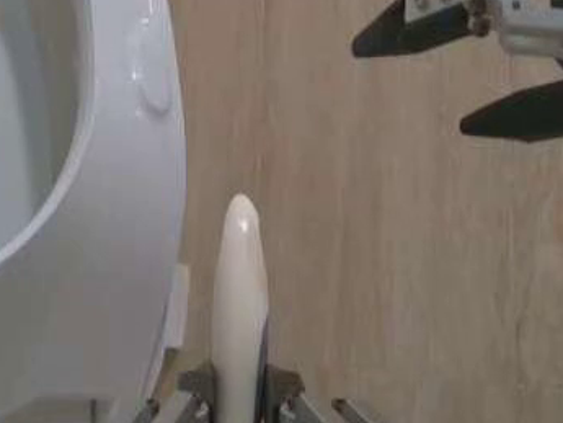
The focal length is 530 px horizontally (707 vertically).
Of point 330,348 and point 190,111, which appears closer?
point 330,348

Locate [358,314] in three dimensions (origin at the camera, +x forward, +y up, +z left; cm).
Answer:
(59.4, -8.5, -8.2)

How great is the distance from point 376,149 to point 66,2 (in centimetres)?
37.9

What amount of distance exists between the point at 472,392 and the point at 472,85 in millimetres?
234

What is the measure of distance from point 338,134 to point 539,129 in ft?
1.16

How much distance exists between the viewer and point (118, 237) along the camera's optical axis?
11.95 inches

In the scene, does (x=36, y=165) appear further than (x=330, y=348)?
No

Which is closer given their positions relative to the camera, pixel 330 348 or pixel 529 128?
pixel 529 128

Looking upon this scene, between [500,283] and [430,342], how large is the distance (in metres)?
0.08

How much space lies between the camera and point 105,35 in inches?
12.19

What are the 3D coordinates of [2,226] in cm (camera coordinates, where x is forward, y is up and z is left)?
(32.7, -0.7, 18.3)

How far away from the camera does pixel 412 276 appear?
0.57 metres

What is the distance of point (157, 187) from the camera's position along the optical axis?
1.078 feet

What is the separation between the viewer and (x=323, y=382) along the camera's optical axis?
600mm

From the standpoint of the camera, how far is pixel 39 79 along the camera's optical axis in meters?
0.35

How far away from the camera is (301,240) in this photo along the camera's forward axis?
64.8 cm

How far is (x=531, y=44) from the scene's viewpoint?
203 millimetres

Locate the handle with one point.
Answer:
[239,296]
